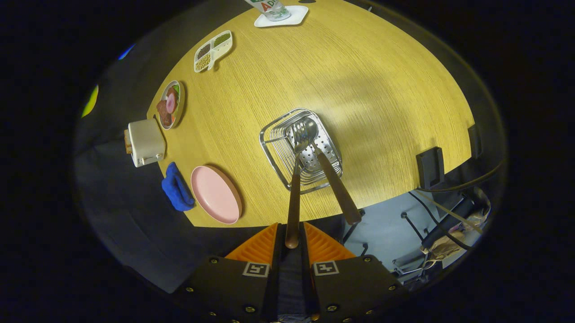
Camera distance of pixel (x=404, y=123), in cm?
Pixel (x=404, y=123) sits about 18.4 centimetres away.
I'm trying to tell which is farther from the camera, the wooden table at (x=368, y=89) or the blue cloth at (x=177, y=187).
The blue cloth is farther.
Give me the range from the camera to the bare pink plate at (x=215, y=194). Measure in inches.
I'd estimate 15.4 inches.
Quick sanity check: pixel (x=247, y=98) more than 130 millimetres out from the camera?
Yes.
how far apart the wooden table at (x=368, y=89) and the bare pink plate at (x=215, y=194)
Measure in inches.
19.1 inches
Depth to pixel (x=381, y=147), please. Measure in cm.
The depth is 21.6 centimetres.
